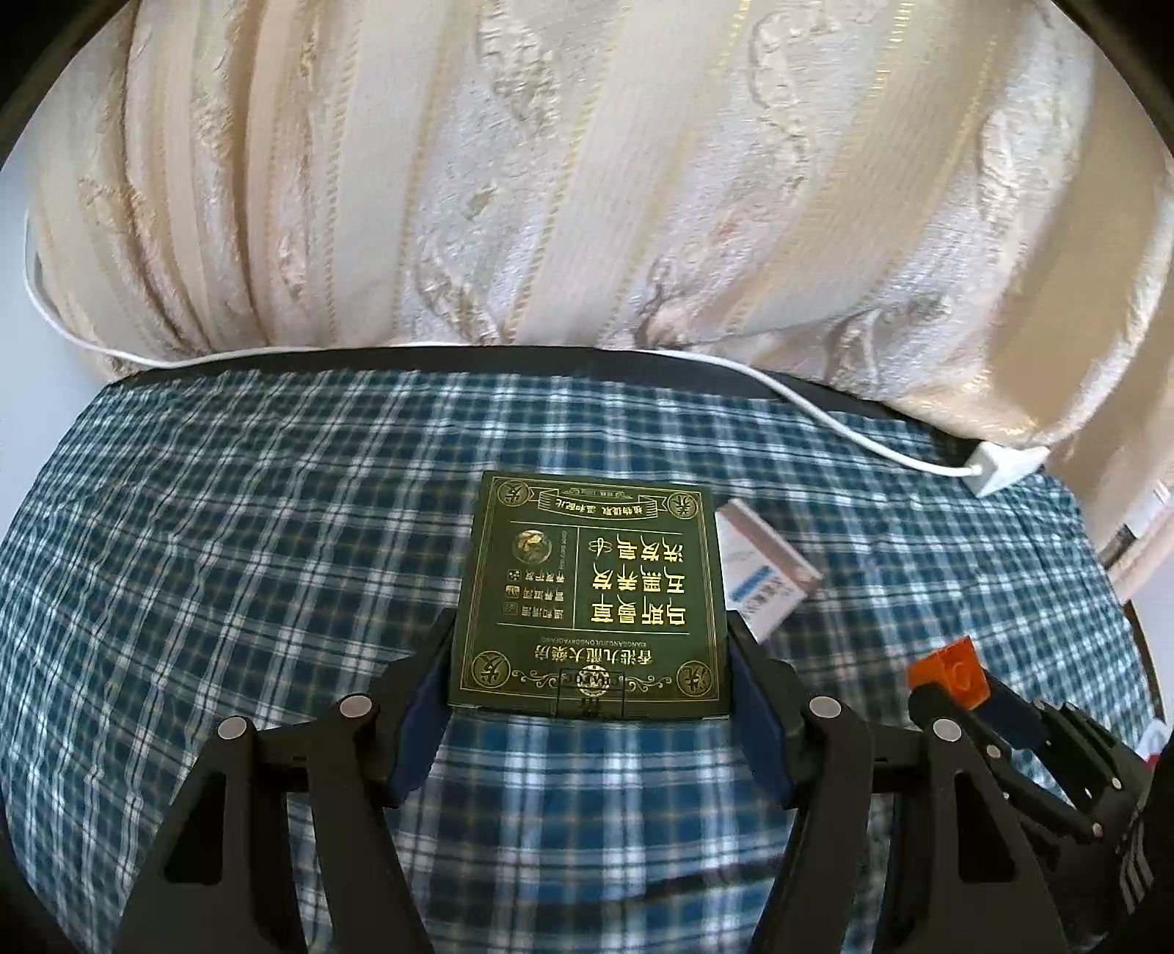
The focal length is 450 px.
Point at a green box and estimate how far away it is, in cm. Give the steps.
Location: (593, 607)
Edges: (461, 589), (723, 607)
Apparent size = √((723 − 461)² + (607 − 589)²) = 263 px
Actual size ≈ 6.4 cm
Distance from the camera = focal length × actual size / apparent size = 450 × 6.4 / 263 = 11.0 cm
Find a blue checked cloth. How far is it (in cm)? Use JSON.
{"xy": [238, 541], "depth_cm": 19.8}
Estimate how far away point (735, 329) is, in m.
0.311
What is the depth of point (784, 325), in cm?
30.1
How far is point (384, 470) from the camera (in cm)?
24.6
